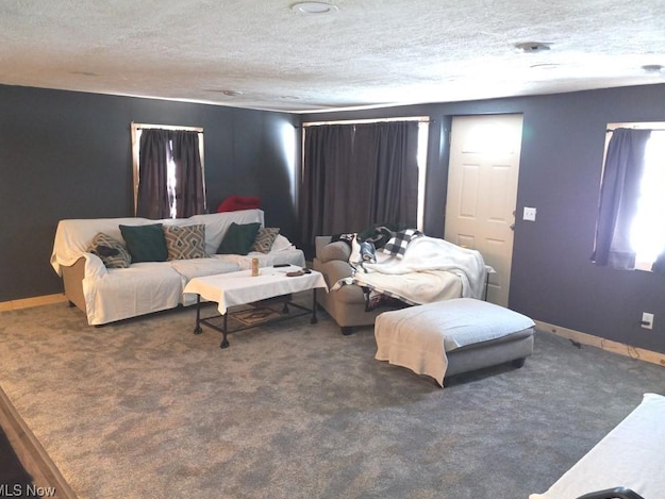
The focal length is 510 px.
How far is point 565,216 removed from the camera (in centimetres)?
462

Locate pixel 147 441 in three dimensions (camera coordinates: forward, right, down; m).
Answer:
(2.83, -1.02, 1.05)

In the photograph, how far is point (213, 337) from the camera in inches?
175

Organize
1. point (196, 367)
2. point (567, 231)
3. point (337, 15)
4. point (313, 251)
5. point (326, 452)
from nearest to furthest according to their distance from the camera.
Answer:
point (337, 15)
point (326, 452)
point (196, 367)
point (567, 231)
point (313, 251)

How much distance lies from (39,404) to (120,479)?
3.51 ft

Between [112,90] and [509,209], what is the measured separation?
413cm

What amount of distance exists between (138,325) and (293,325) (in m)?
1.41

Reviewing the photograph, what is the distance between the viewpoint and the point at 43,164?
508 centimetres

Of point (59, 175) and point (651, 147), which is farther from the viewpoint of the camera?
point (59, 175)

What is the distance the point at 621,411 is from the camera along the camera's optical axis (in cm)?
332

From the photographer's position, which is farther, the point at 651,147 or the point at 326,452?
the point at 651,147

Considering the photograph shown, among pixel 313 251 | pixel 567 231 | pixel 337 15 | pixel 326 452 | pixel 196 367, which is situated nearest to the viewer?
pixel 337 15

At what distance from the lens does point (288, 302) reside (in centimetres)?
513

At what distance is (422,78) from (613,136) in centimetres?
168

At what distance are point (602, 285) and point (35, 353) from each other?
4659 mm

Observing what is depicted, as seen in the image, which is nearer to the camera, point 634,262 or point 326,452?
point 326,452

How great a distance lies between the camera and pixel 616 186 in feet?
13.8

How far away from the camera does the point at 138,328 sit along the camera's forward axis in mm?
4608

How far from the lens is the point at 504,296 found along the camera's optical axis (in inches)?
207

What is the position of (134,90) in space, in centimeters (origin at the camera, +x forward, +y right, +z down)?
(506, -195, -156)

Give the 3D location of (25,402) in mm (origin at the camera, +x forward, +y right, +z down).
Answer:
(3218, -1928, 960)

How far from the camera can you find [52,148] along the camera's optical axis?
5.12 meters

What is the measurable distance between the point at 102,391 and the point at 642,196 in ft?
14.0
